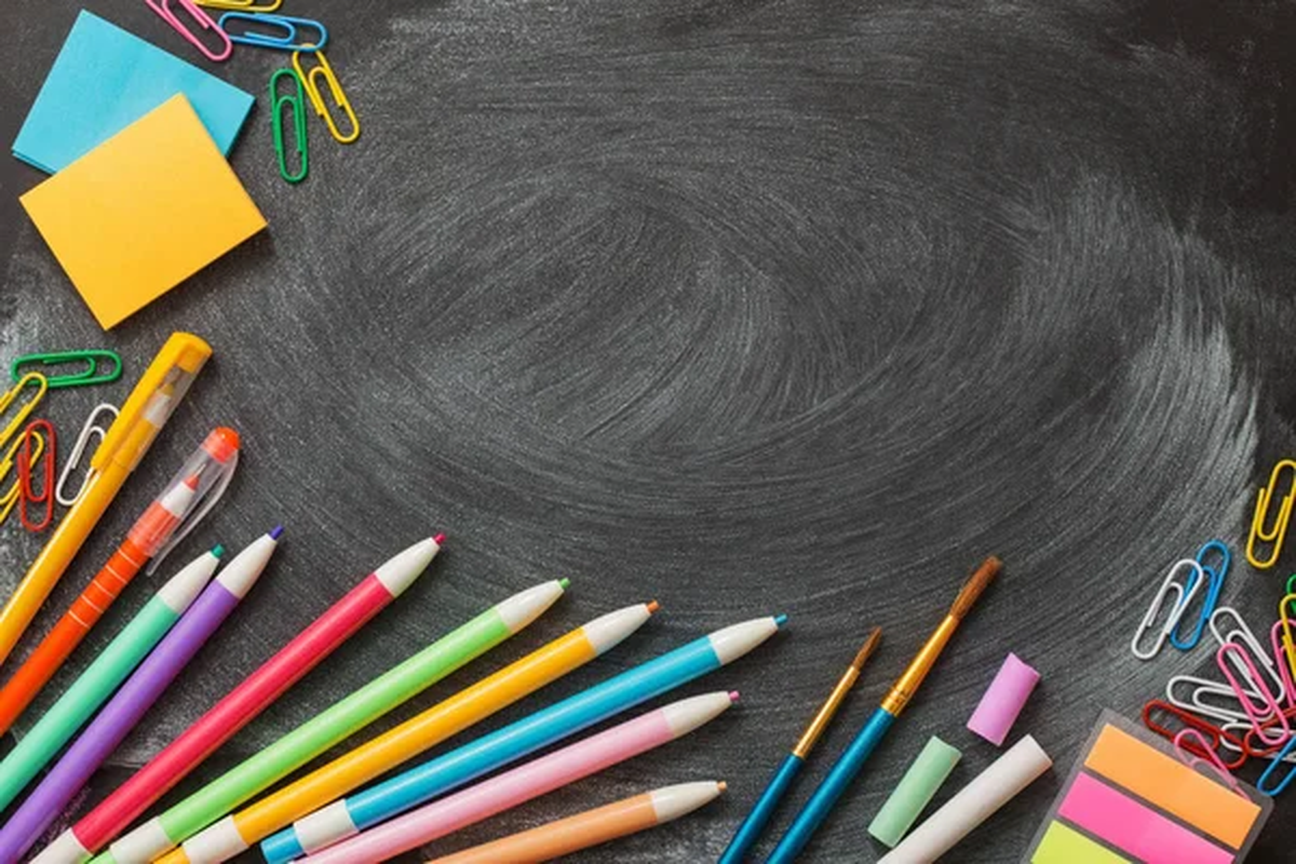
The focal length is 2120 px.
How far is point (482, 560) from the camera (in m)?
0.593
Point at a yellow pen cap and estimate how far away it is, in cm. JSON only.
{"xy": [152, 402], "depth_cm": 59.4}
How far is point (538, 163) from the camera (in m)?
0.597
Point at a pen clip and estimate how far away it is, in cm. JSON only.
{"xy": [197, 510], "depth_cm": 59.8}
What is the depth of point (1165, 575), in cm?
58.8
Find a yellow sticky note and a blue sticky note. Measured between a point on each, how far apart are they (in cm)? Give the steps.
Yellow sticky note: pixel (143, 212), depth: about 59.6 cm
Blue sticky note: pixel (117, 96), depth: about 60.1 cm
Offset across the image: about 3.5 cm
Depth offset = 60.1 - 59.6 = 0.5 cm
Total distance = sqrt(offset across the image^2 + depth offset^2) = sqrt(3.5^2 + 0.5^2) = 3.5 cm
